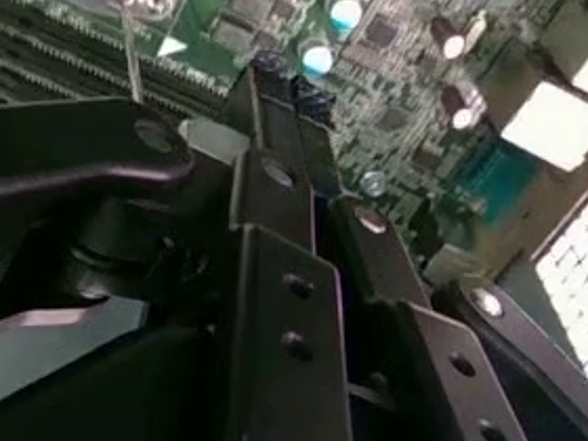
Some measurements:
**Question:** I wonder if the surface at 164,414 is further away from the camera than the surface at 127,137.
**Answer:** No

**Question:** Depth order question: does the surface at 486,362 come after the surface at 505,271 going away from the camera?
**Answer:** No

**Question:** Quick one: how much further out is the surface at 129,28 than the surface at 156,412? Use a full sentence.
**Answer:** Along the depth axis, the surface at 129,28 lies beyond the surface at 156,412 by 0.143 m.

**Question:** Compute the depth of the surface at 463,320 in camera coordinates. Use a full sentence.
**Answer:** The distance between the lens and the surface at 463,320 is 0.117 m.

